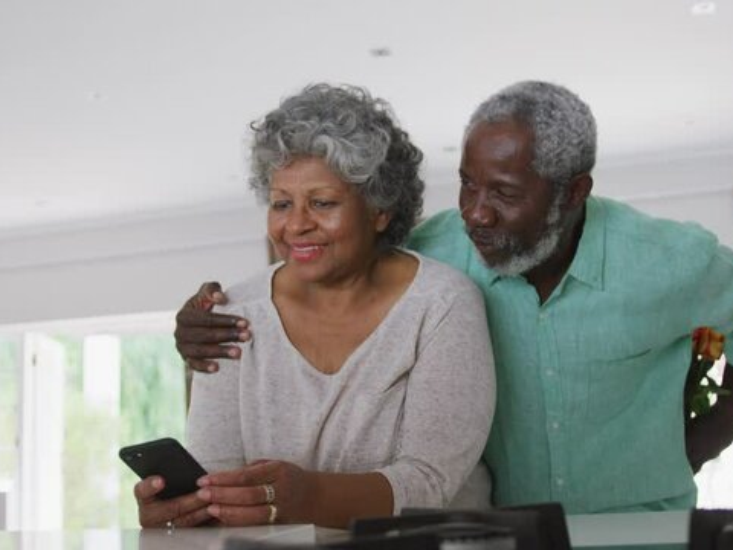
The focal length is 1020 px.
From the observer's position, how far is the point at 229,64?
4.87 meters

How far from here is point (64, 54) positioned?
15.3 feet

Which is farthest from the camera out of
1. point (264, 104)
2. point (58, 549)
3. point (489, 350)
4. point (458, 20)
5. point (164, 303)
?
point (164, 303)

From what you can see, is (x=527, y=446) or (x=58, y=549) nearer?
(x=58, y=549)

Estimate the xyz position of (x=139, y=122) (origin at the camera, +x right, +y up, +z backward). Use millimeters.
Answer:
(-1244, 835, -5697)

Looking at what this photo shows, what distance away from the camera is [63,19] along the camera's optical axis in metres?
4.29

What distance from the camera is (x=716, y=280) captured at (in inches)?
69.3

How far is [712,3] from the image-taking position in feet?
14.1

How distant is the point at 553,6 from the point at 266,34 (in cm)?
125

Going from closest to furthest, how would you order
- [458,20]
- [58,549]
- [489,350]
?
1. [58,549]
2. [489,350]
3. [458,20]

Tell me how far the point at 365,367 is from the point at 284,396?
0.13m

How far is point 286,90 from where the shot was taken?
5272 millimetres

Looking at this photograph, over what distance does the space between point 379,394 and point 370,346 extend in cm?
8

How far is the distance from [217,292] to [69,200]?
6.16 meters

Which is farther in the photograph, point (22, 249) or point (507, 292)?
point (22, 249)

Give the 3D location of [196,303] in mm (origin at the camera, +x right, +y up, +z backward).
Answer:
(-267, -44, -1623)

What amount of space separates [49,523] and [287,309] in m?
7.72

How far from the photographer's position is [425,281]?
1508mm

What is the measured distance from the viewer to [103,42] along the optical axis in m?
4.55

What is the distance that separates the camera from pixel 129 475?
8129 mm

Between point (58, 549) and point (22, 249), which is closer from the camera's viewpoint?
point (58, 549)

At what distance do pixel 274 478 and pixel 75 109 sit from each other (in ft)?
15.0

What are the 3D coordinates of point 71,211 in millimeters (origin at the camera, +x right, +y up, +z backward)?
(-2211, 475, -7800)
